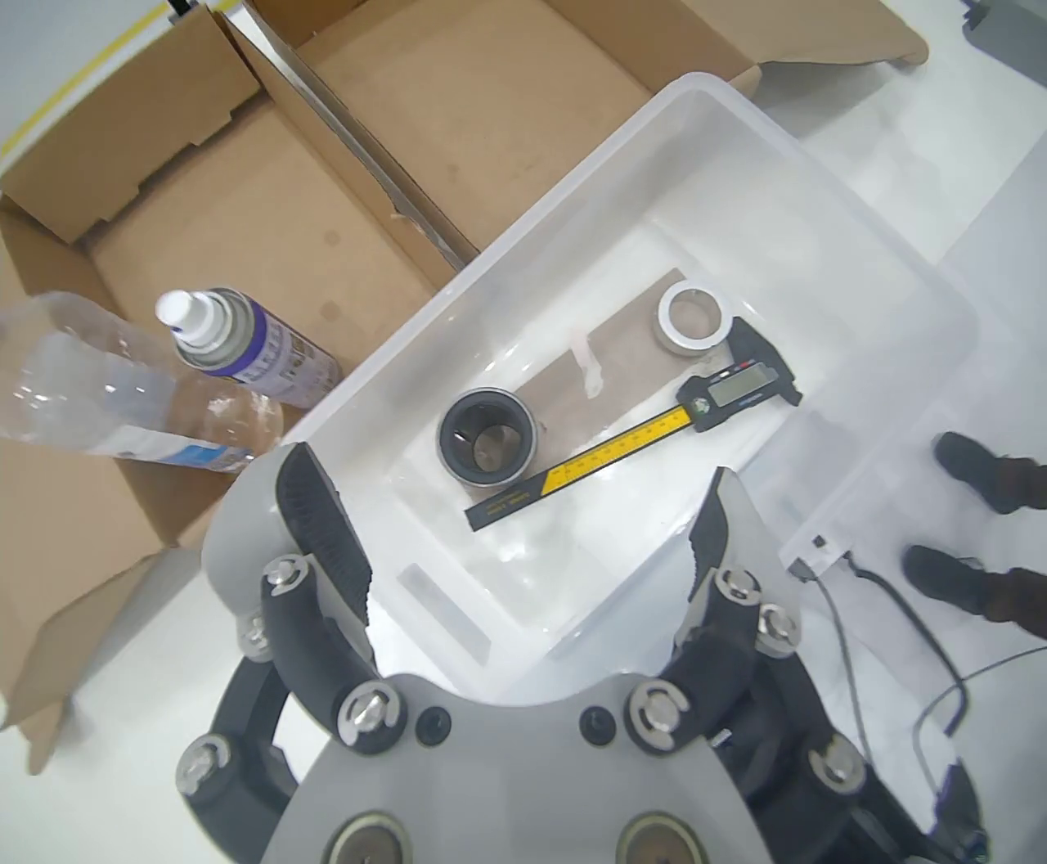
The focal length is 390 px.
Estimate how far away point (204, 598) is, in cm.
26.6
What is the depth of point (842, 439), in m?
0.204
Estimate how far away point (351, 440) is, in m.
0.213
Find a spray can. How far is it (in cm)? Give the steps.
Pixel: (223, 334)
Opposite edges: (230, 377), (264, 308)
Size in the image = √((264 − 230)² + (377 − 308)²) = 77 px
Actual size ≈ 3.8 cm
Distance from the camera = focal length × actual size ÷ size in the image = 390 × 3.8 ÷ 77 = 19.2 cm
